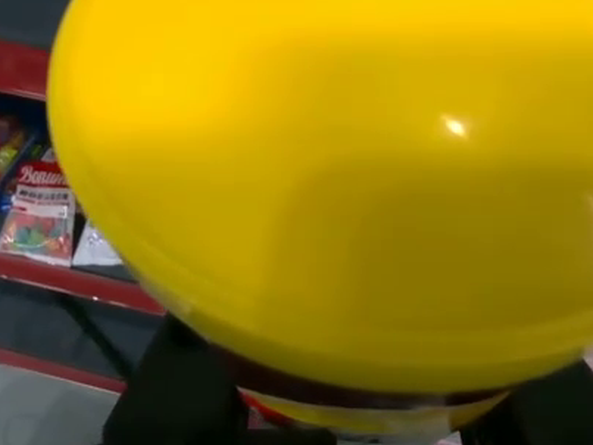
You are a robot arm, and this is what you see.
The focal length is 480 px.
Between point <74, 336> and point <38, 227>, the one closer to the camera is point <38, 227>.
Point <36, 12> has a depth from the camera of 0.402 metres.
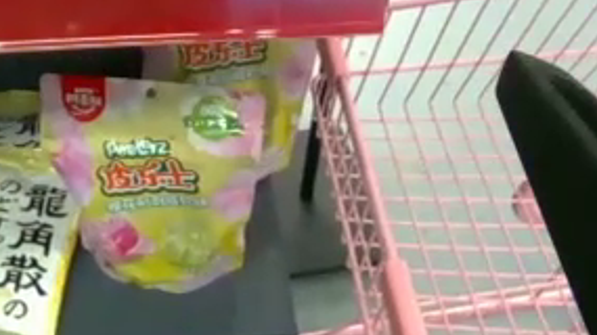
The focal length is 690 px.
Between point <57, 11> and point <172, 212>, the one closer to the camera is point <57, 11>.
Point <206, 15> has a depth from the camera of 0.258 metres.
